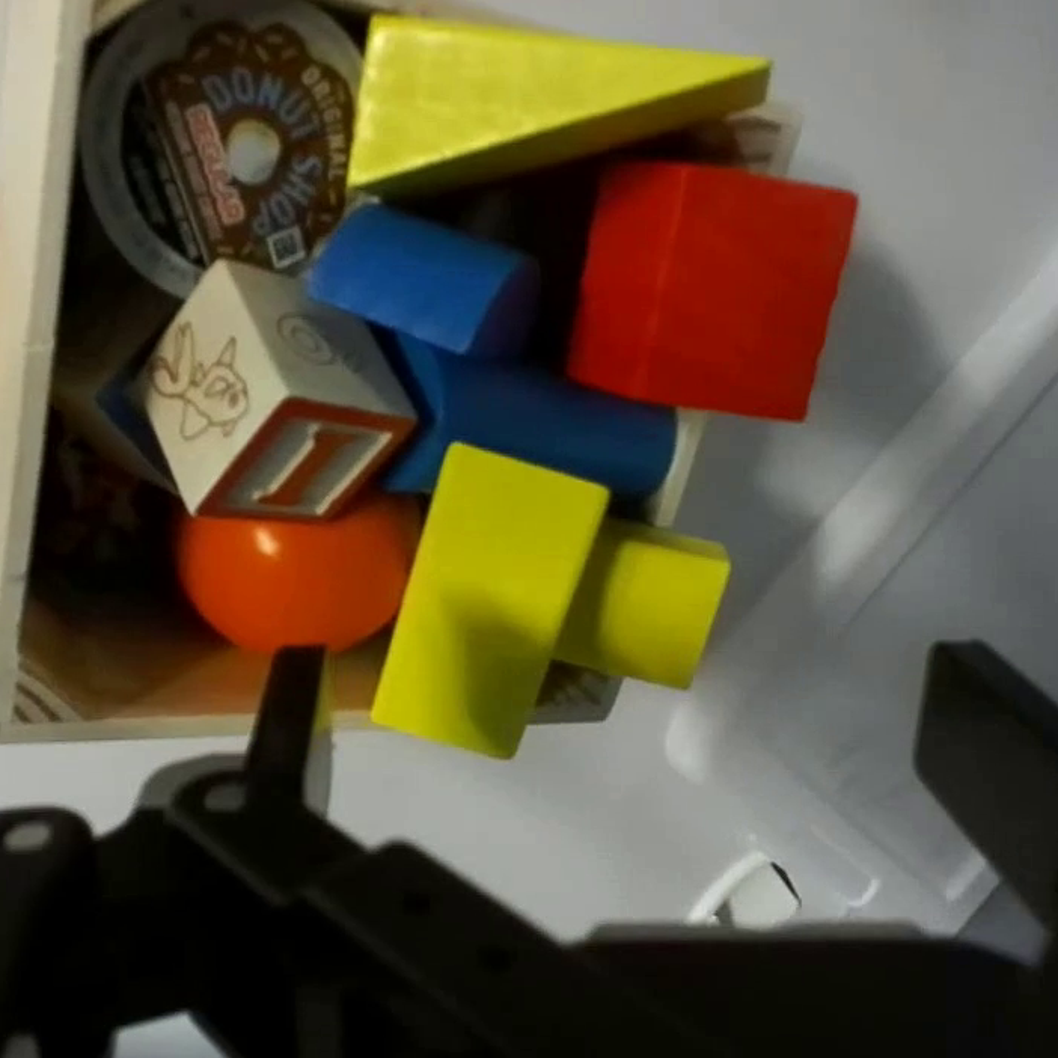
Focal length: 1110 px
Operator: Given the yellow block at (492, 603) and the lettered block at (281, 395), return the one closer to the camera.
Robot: the lettered block
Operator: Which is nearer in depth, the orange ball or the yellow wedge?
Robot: the yellow wedge
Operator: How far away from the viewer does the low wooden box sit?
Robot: around 6.4 inches
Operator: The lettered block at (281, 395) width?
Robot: around 1.6 inches
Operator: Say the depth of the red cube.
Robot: around 7.1 inches
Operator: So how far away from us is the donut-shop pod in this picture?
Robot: around 6.7 inches
